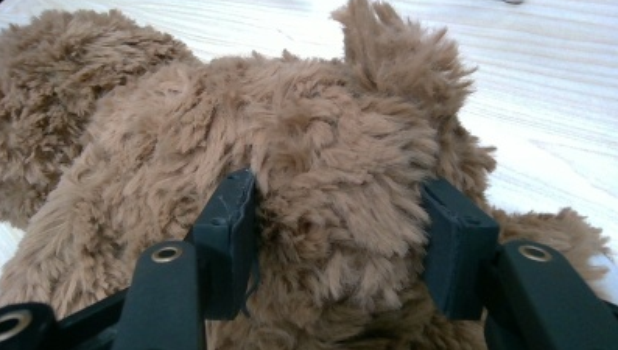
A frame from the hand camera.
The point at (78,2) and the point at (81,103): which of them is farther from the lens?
the point at (78,2)
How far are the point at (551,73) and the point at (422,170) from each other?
0.182 m
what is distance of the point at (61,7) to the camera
0.410 m
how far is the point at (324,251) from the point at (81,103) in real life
0.143 m
